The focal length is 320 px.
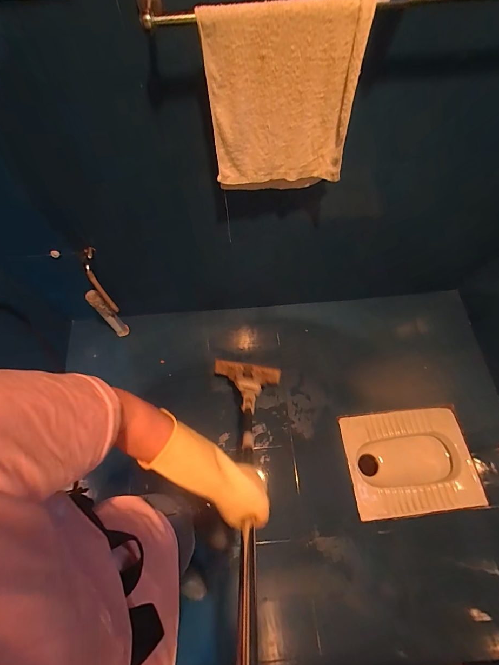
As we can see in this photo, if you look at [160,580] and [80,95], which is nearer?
[160,580]

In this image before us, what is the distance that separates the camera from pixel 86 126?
0.782 metres

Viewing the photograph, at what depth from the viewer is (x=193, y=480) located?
0.432m

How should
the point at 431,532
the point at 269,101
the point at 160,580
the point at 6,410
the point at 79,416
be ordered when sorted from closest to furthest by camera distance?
the point at 6,410 → the point at 79,416 → the point at 160,580 → the point at 269,101 → the point at 431,532

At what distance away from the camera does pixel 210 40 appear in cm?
54.7

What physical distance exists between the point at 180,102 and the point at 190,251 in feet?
2.239

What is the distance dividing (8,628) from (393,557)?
2.063 meters

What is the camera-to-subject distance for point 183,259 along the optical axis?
1431 millimetres

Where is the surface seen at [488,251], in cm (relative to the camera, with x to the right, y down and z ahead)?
(97.4, -32.7, 134.5)

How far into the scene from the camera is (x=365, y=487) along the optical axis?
50.00 inches

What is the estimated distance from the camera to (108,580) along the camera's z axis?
10.39 inches

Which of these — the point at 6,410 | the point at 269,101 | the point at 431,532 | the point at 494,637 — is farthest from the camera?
the point at 431,532

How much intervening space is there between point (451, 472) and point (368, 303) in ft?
2.575

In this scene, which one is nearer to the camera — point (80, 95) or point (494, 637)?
point (80, 95)

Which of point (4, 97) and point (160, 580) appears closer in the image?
point (160, 580)

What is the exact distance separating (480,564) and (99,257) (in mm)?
2132

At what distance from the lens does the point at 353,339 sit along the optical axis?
1.492 metres

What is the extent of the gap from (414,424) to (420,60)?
1.225 m

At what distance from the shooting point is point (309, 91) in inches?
25.42

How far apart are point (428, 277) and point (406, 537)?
1.391 metres

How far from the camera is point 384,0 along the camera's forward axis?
54.2 centimetres

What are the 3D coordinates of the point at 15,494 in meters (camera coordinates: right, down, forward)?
(-0.136, 0.095, 0.180)

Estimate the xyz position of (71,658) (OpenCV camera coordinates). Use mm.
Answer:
(-101, 184, 172)
